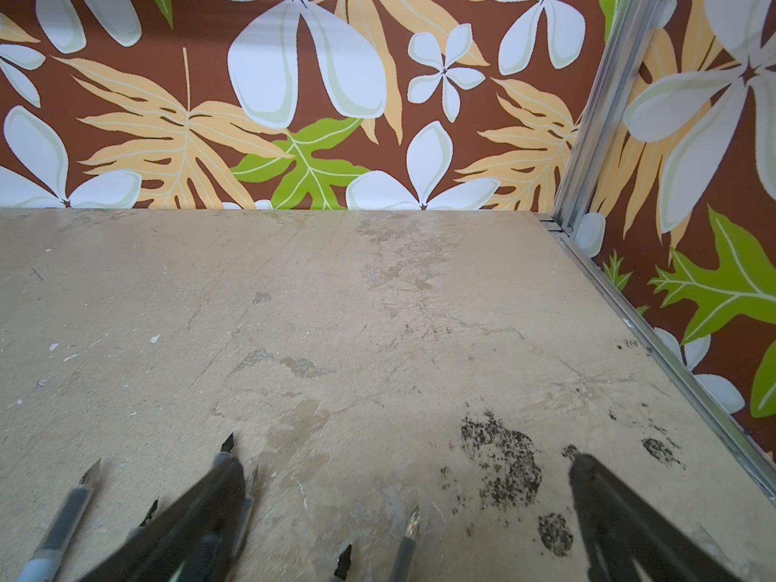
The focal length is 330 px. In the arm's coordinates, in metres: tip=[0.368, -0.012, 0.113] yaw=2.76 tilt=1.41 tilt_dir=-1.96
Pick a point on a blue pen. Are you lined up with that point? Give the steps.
Blue pen: pixel (74, 506)
Spot straight below the gripper: below the image
Offset right in the image ~ -0.165 m
Offset up in the image ~ 0.030 m
Image right, in the arm's axes = (cos(yaw), sin(yaw)) = (cos(2.76), sin(2.76)) = (-0.928, 0.372)
Image up, in the arm's axes = (-sin(yaw), cos(yaw)) = (-0.372, -0.928)
Move = offset right * image right + offset up * image up = -0.165 * (-0.928, 0.372) + 0.030 * (-0.372, -0.928) = (0.142, -0.089) m
New position = tip + move = (0.368, -0.012) + (0.142, -0.089) = (0.510, -0.101) m
Distance to move = sqrt(0.142**2 + (-0.089)**2) = 0.168 m
Lined up (within 0.02 m)? 0.168 >= 0.02, so no
